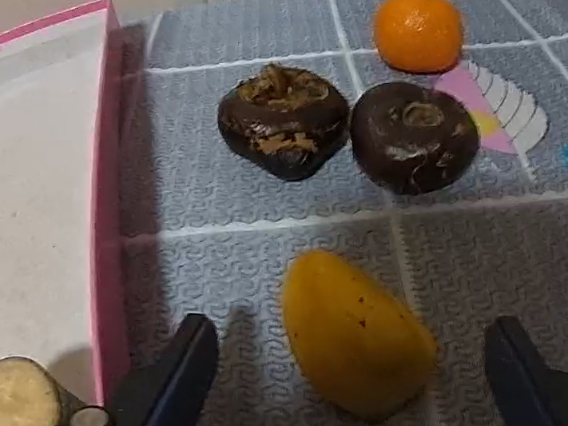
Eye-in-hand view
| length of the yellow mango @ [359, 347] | 4 centimetres. |
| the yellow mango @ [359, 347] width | 3 centimetres. |
